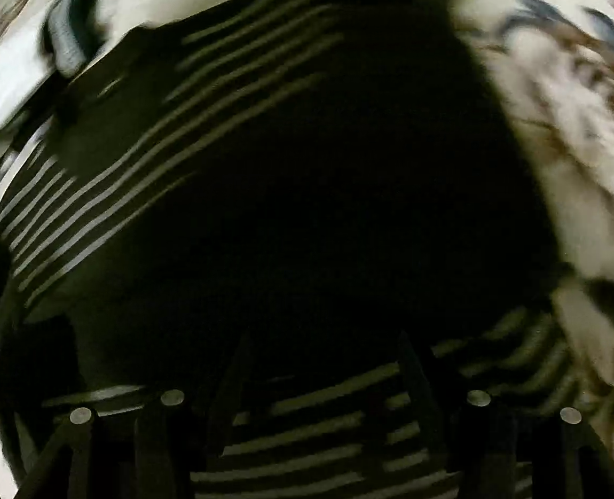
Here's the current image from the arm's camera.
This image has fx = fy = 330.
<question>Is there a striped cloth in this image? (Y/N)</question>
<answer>Y</answer>
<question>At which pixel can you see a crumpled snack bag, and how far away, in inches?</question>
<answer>Crumpled snack bag not found</answer>
